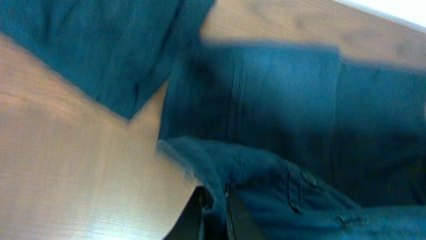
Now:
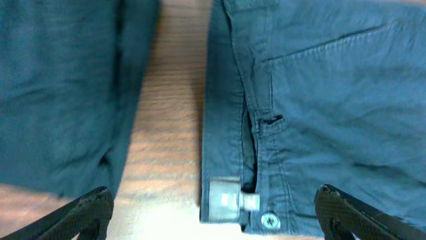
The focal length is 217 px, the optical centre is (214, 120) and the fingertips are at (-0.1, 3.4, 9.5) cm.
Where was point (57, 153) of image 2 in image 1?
[109, 70]
